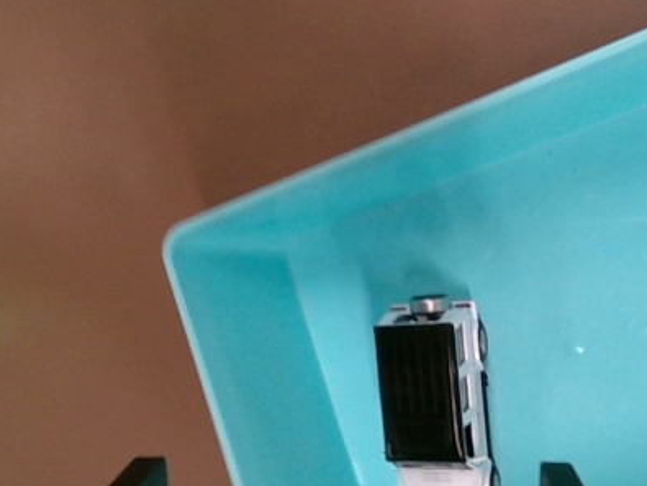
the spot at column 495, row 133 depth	29.3 cm
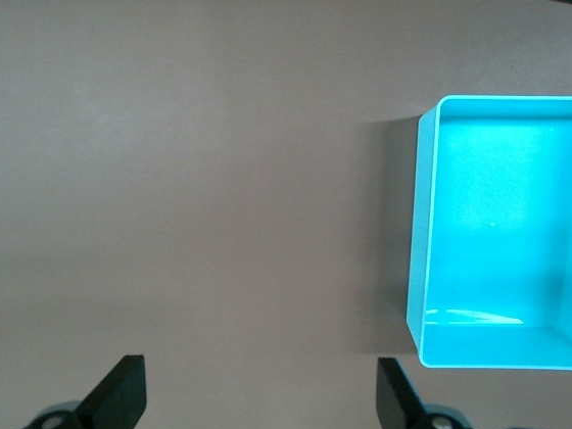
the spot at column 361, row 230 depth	55.9 cm
